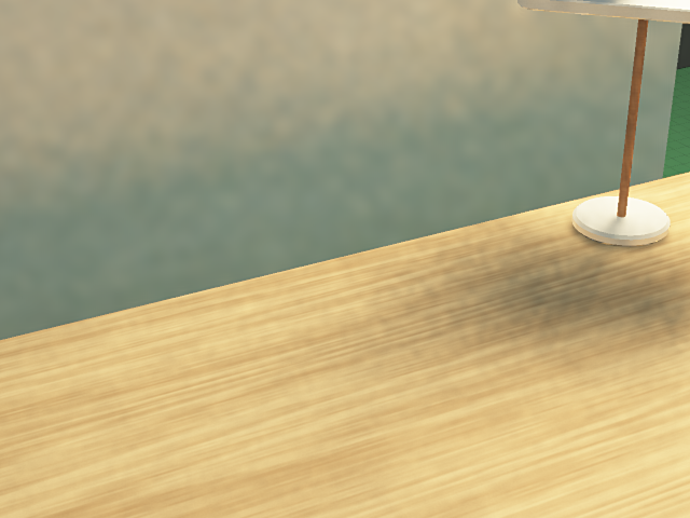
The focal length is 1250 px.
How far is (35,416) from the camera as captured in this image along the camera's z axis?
0.635 meters

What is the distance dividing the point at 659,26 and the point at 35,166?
1.682 ft

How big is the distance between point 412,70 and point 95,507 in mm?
460

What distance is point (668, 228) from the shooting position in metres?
0.810

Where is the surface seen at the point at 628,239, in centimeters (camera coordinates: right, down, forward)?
(17.9, -1.3, 79.4)

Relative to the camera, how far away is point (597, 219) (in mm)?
815

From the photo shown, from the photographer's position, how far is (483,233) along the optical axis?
0.815 meters

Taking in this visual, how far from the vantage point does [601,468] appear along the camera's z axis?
0.597m

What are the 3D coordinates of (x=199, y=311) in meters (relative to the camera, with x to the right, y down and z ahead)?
(-0.085, 0.031, 0.728)

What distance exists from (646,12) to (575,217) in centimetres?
15.7

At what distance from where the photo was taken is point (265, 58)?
0.858 metres

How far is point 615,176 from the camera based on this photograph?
1.059 m

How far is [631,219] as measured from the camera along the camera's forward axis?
2.673 feet

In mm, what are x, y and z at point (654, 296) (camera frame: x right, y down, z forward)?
(183, 22, 743)

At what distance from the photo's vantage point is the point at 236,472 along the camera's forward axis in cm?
59.5
